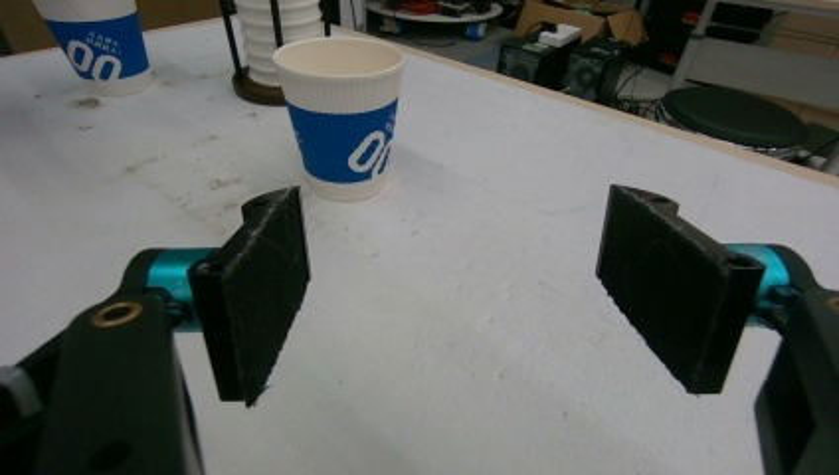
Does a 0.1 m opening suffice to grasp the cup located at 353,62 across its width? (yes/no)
Yes
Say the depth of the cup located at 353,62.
29.5 cm
